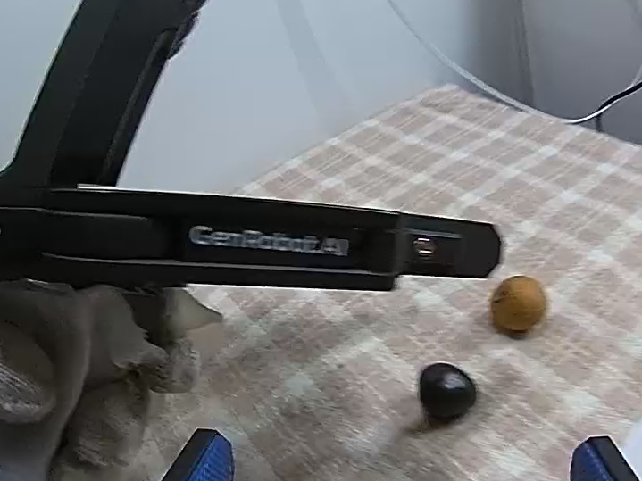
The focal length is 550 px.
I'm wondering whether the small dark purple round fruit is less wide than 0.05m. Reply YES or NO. YES
